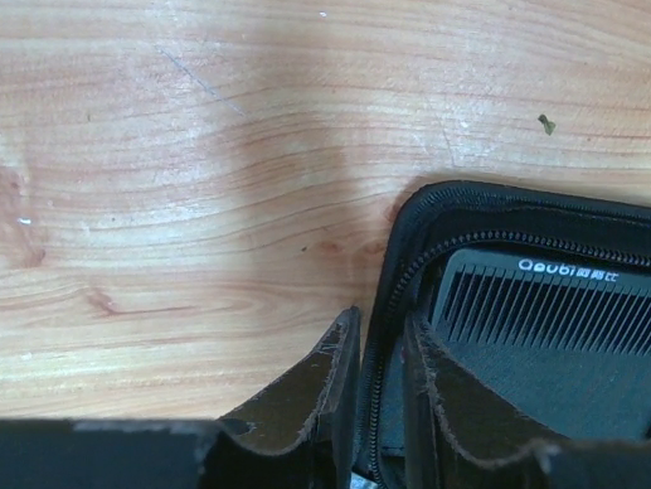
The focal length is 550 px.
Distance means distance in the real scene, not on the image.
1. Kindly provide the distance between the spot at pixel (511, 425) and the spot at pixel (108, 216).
They're about 0.104 m apart.
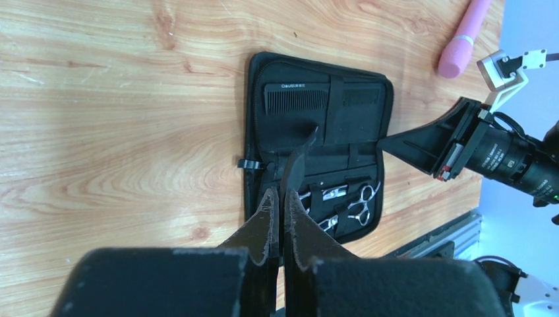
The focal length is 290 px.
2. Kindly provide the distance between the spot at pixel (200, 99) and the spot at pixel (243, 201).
They're about 0.103 m apart.
